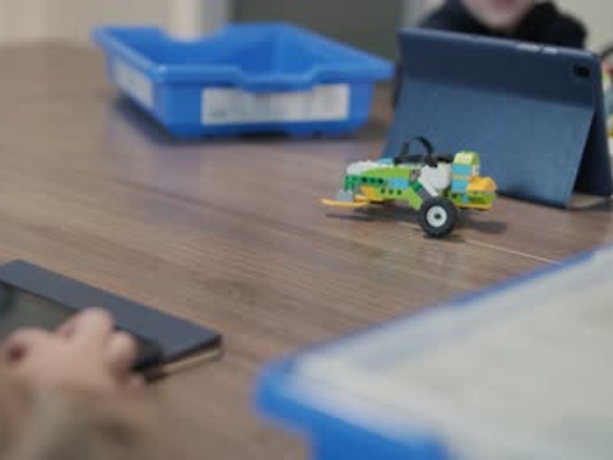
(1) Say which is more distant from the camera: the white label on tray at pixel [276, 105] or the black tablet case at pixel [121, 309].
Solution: The white label on tray.
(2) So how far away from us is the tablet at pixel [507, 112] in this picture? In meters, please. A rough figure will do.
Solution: 1.7 metres.
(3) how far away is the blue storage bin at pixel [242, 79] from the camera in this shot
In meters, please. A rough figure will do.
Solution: 1.9 metres.
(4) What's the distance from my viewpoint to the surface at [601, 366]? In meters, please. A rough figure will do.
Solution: 1.0 metres.
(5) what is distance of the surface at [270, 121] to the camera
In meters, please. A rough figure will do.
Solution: 1.9 metres.
